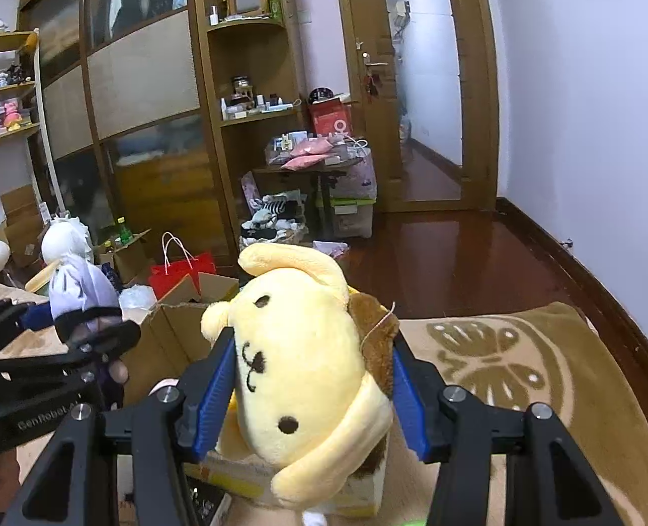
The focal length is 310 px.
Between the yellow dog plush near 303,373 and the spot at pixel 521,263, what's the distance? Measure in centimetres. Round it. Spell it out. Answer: one hundred fifty-nine centimetres
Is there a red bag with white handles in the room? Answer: Yes, near the wardrobe
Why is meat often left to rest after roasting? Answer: Resting helps the meat keep more of its juices when it is sliced.
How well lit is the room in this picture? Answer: Brightly and fairly evenly lit
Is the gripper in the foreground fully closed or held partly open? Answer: Partly open, around a plush toy
